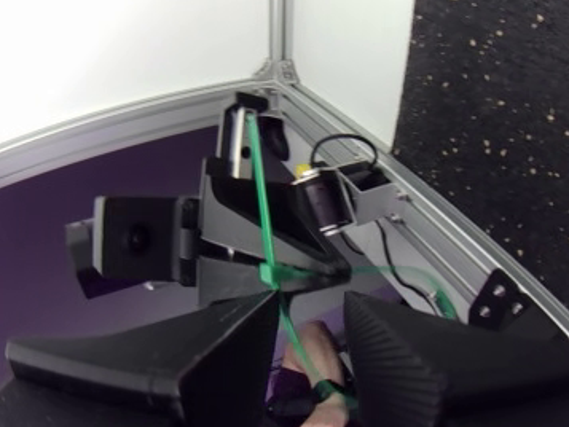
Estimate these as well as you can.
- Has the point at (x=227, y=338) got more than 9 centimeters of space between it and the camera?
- no
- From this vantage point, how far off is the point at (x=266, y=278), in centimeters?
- 11.3 centimeters, roughly.
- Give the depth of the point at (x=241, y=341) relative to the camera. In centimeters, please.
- The point at (x=241, y=341) sits about 7.4 centimeters away.
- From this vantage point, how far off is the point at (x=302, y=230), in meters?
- Estimated at 0.169 meters.
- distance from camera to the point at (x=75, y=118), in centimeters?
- It's roughly 61.6 centimeters from the lens.
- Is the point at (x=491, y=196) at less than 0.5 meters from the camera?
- yes
